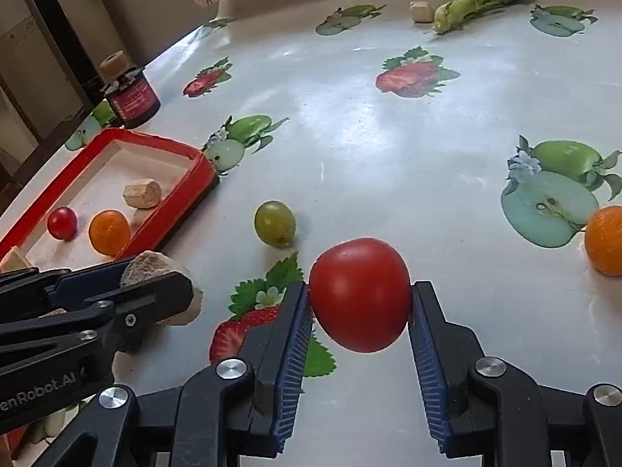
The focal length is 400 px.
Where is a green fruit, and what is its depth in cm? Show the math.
Location: (275, 222)
Edges: (275, 201), (275, 246)
Span in the image = 246 − 201 = 45 px
Real span ≈ 2.8 cm
Depth = focal length × real span ÷ span in the image = 400 × 2.8 ÷ 45 = 24.9 cm
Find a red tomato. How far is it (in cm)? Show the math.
Location: (359, 280)
Edges: (355, 239), (364, 352)
Span in the image = √((364 − 355)² + (352 − 239)²) = 113 px
Real span ≈ 3.4 cm
Depth = focal length × real span ÷ span in the image = 400 × 3.4 ÷ 113 = 12.0 cm
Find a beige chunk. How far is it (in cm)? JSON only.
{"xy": [142, 192], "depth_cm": 28.9}
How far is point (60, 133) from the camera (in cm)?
135.8
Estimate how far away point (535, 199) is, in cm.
22.3
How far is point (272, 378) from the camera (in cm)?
7.5
